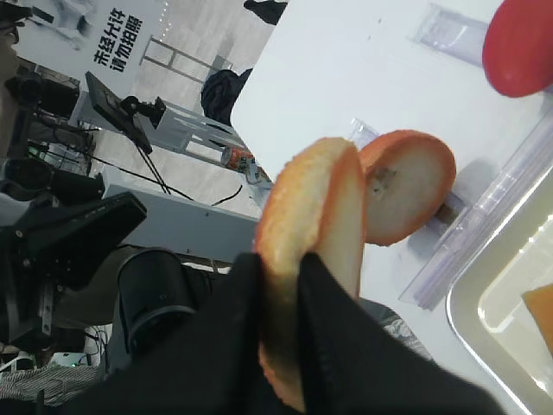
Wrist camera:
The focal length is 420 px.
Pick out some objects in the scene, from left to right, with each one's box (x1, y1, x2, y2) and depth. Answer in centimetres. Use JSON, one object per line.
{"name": "white sign", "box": [15, 0, 162, 96], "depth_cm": 239.6}
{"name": "black monitor", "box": [86, 72, 153, 154], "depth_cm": 104.2}
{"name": "black backpack", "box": [201, 69, 251, 126], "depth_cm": 134.9}
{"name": "orange can", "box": [221, 147, 255, 173], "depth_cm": 119.1}
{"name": "orange bread slice", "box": [255, 138, 367, 412], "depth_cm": 11.7}
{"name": "clear plastic holder", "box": [349, 118, 379, 150], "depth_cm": 43.9}
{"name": "orange bread slice", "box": [359, 131, 456, 246], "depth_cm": 30.3}
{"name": "clear plastic holder", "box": [400, 110, 553, 310], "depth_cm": 30.8}
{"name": "clear plastic holder", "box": [415, 4, 489, 67], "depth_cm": 38.2}
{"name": "beige plastic tray", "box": [447, 172, 553, 414], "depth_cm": 29.7}
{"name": "red oval object", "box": [483, 0, 553, 98], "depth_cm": 26.5}

